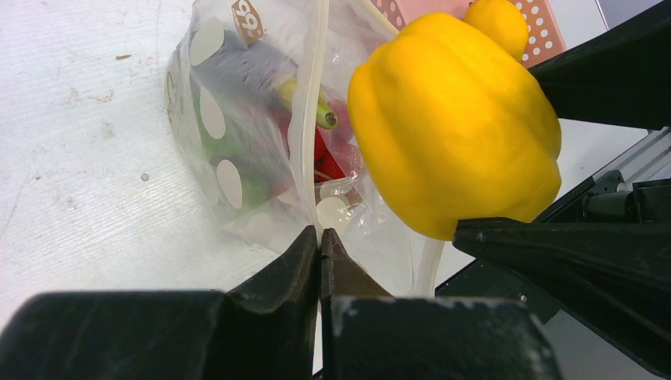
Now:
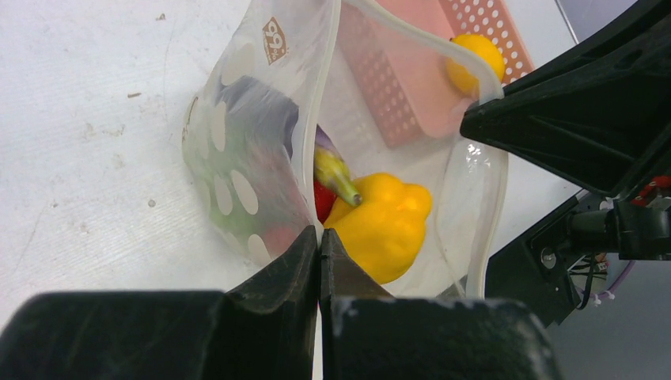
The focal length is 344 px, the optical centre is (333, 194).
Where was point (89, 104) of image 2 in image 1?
[73, 66]
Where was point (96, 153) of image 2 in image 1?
[82, 121]
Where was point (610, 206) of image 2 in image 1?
[628, 188]
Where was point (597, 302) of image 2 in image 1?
hidden
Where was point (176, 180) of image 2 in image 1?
[171, 153]
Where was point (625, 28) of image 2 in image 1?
moved
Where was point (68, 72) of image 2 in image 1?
[47, 28]
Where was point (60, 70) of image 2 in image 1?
[38, 25]
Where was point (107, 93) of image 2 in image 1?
[93, 54]
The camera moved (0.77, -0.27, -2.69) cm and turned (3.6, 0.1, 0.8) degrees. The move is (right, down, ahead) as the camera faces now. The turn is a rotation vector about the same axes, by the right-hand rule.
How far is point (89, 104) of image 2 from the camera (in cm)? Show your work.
In image 1: (73, 66)
Lens distortion: small
With the camera's turn undone = (73, 66) rotated by (-3.6, -0.1, -0.8) degrees = (76, 93)
Parallax in x = 76 - 89 = -13 px
Pixels from centre = 76 - 333 = -257 px
Depth = (focal length × move right - pixels from centre × move ahead) / parallax = (344 × 0.77 - (-257) × (-2.69)) / (-13) = (264.88 - 691.33) / (-13) = -426.45 / (-13) = 32.8 cm
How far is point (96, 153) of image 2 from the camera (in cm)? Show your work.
In image 1: (82, 121)
Lens distortion: small
With the camera's turn undone = (82, 121) rotated by (-3.6, -0.1, -0.8) degrees = (83, 147)
Parallax in x = 83 - 96 = -13 px
Pixels from centre = 83 - 333 = -250 px
Depth = (focal length × move right - pixels from centre × move ahead) / parallax = (344 × 0.77 - (-250) × (-2.69)) / (-13) = (264.88 - 672.5) / (-13) = -407.62 / (-13) = 31.4 cm
